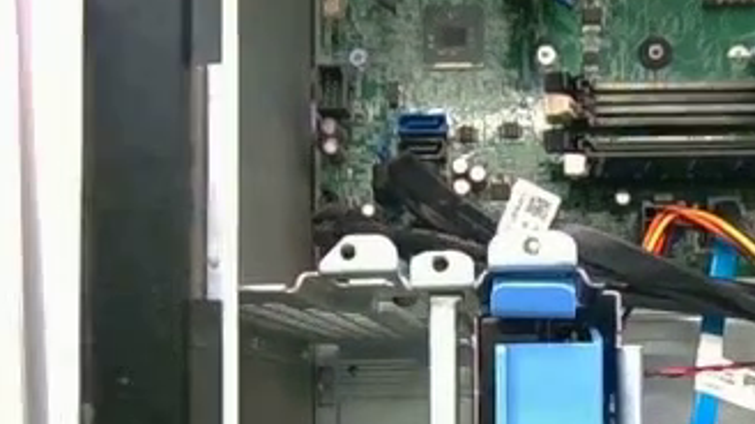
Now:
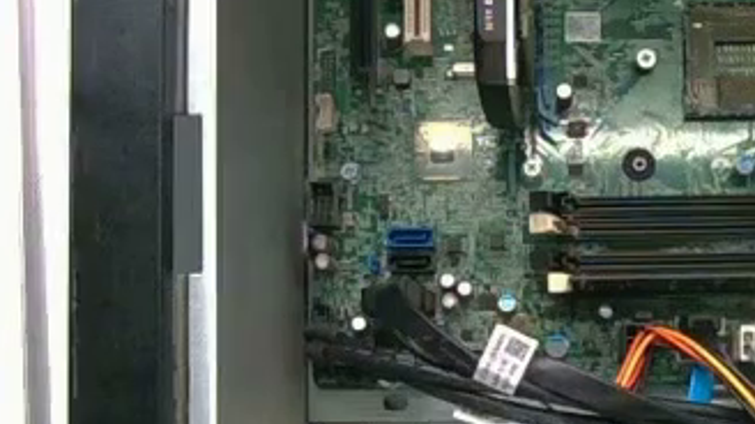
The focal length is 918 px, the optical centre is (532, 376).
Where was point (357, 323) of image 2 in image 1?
[367, 210]
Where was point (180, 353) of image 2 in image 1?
[199, 147]
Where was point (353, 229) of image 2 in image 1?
[362, 117]
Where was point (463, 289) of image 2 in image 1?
[476, 174]
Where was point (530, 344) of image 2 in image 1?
[552, 202]
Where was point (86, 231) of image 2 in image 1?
[100, 13]
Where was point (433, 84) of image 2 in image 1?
out of view
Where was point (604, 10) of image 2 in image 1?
out of view
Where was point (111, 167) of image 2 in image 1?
out of view
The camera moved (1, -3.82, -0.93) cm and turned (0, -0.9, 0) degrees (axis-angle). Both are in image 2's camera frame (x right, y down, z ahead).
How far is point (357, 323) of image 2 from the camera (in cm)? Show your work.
Same point in image 1: (367, 210)
Lens distortion: small
With the camera's turn undone = (367, 210) rotated by (0, 0.9, 0) degrees = (382, 210)
Shift in y = 210 - 323 = -113 px
Pixels from centre = 210 - 376 = -166 px
Depth = (focal length * move down - pixels from centre * move ahead) / shift = (918 * (-3.82) - (-166) * (-0.93)) / (-113) = (-3506.76 - 154.38) / (-113) = -3661.14 / (-113) = 32.4 cm
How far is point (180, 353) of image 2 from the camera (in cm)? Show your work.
Same point in image 1: (199, 147)
Lens distortion: small
With the camera's turn undone = (199, 147) rotated by (0, 0.9, 0) degrees = (215, 148)
Shift in y = 148 - 353 = -205 px
Pixels from centre = 148 - 376 = -228 px
Depth = (focal length * move down - pixels from centre * move ahead) / shift = (918 * (-3.82) - (-228) * (-0.93)) / (-205) = (-3506.76 - 212.04) / (-205) = -3718.8 / (-205) = 18.1 cm
